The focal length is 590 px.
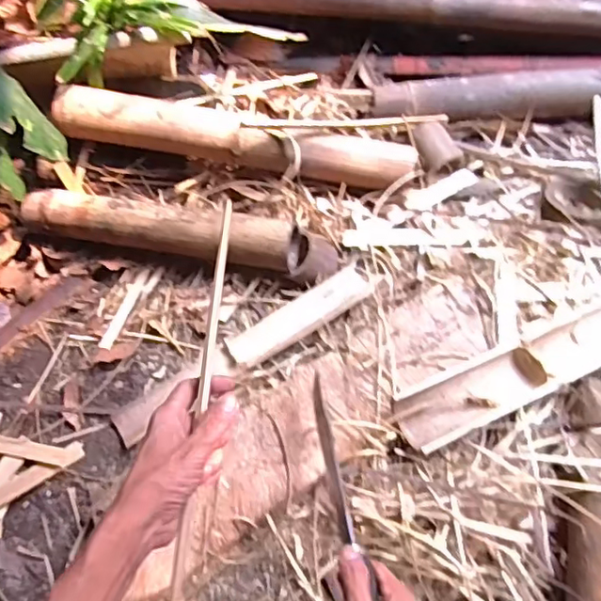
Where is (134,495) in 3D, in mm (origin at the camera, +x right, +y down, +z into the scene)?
(-122, 142, 426)

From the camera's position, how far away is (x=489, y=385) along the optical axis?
741 millimetres

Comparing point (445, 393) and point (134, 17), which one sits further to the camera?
point (134, 17)

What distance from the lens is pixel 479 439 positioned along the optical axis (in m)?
0.731

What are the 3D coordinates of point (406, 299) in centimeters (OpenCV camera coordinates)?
(14.8, -0.3, 85.9)

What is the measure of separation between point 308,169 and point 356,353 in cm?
32.2

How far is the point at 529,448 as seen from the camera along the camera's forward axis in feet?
2.336

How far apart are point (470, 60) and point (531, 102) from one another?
148mm

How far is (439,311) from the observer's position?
789 millimetres

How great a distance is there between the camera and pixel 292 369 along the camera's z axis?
0.793 m

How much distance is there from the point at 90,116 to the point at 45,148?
3.42 inches

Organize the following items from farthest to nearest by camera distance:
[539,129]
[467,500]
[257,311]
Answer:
[539,129]
[257,311]
[467,500]

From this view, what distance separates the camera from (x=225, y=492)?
68.8cm

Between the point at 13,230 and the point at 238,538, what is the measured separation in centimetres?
61.4

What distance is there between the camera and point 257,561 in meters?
0.696

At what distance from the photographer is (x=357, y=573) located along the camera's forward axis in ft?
1.717

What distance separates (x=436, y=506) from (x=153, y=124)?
658mm

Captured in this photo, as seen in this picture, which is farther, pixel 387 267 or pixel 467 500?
pixel 387 267

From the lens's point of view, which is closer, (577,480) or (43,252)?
(577,480)

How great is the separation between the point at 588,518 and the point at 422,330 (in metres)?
0.263

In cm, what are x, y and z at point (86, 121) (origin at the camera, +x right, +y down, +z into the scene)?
(-33.3, -27.9, 87.2)

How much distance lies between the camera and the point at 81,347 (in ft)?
2.717

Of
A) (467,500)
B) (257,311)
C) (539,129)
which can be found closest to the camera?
(467,500)
